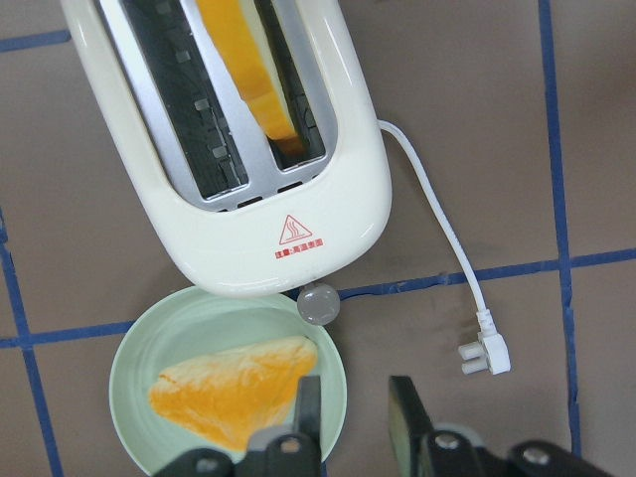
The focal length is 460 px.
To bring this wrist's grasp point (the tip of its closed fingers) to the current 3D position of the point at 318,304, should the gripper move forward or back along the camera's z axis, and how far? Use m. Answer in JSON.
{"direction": "forward", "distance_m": 0.100}

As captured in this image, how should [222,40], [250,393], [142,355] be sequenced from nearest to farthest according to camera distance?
[222,40]
[250,393]
[142,355]

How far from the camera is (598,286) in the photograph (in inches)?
16.08

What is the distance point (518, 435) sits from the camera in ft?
1.395

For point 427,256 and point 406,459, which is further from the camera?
point 427,256

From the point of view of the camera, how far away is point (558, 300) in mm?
409

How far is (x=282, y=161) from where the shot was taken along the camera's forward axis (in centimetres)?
24.5

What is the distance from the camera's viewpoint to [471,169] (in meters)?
0.392

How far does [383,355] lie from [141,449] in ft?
0.735

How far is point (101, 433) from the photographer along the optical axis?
414 millimetres

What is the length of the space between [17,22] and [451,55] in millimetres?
351

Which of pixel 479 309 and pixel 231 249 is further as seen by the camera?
pixel 479 309

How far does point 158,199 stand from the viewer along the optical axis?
0.236m

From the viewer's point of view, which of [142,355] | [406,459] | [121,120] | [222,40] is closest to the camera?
[406,459]

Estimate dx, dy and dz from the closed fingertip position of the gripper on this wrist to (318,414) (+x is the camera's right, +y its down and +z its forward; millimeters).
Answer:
(-12, -8, -29)

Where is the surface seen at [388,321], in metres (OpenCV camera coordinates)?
(0.060, 0.073, 0.408)

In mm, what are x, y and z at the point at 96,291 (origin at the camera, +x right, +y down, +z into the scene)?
(-192, 46, 397)

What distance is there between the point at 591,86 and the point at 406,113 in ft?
0.516

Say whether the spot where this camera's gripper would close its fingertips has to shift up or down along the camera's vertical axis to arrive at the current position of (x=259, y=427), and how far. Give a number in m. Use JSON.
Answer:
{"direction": "down", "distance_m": 0.094}

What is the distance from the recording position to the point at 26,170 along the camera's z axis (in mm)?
382

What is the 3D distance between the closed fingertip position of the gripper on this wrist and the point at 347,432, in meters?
0.286

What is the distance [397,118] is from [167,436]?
339mm

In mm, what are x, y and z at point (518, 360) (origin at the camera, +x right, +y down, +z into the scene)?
(178, 110, 416)

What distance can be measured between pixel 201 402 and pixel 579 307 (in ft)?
1.101

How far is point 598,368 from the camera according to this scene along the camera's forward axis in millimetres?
419

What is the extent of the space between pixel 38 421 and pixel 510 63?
1.685ft

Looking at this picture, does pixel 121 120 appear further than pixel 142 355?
No
